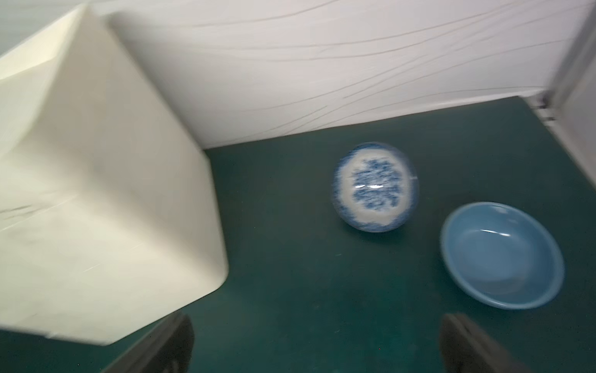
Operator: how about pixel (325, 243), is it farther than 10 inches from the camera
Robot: yes
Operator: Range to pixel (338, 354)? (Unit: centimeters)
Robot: 30.8
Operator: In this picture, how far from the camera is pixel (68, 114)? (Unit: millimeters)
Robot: 216
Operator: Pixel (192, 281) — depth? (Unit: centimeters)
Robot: 34.6
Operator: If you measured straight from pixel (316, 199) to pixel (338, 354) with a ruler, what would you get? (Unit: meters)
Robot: 0.212
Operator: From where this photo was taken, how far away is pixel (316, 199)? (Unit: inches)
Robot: 17.3
